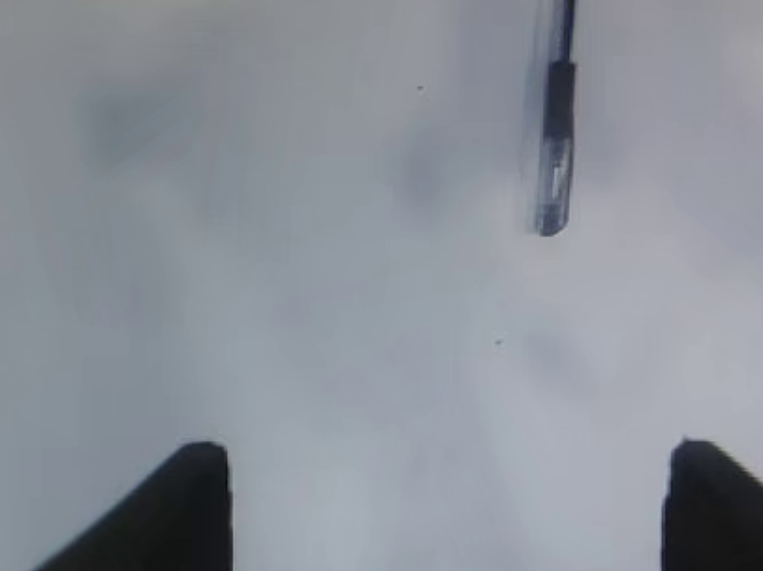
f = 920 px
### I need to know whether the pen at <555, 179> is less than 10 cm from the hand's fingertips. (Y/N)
N

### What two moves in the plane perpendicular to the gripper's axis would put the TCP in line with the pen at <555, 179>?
4.4 cm to the right; 2.6 cm down

